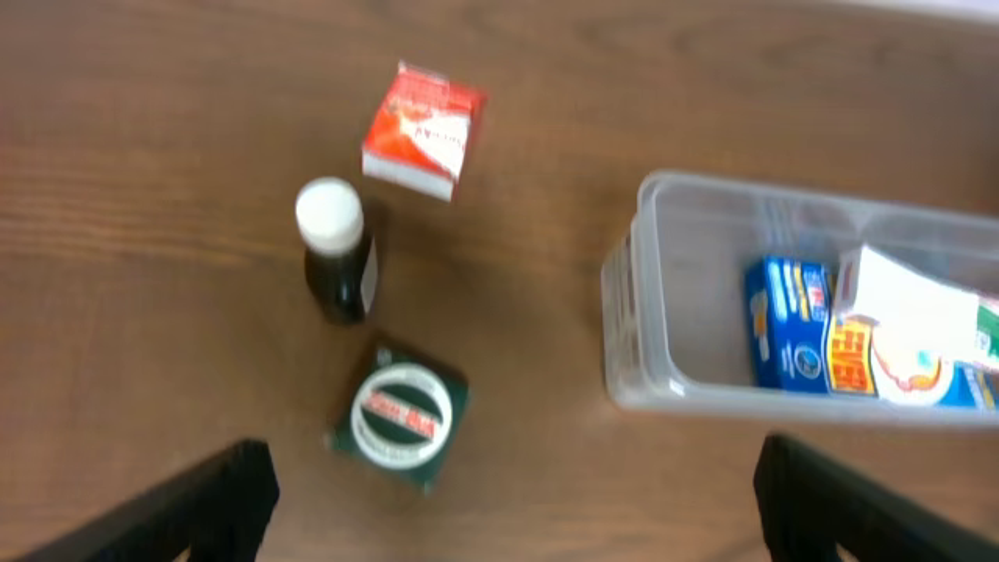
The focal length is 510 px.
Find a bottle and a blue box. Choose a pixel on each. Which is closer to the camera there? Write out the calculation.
Bottle: at (341, 259), depth ≈ 25.3 cm
Blue box: at (820, 356), depth ≈ 34.3 cm
Comparison: 25.3 < 34.3
Closer: bottle
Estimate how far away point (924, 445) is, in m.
0.371
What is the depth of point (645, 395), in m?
0.292
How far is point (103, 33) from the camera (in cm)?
38.0
